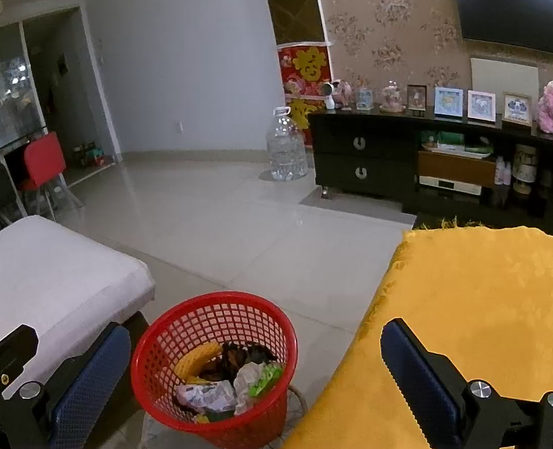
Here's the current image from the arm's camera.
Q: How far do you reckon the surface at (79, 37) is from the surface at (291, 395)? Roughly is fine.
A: About 4108 millimeters.
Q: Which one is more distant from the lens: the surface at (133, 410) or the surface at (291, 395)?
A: The surface at (133, 410).
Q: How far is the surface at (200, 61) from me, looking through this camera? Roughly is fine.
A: About 2107 millimeters.
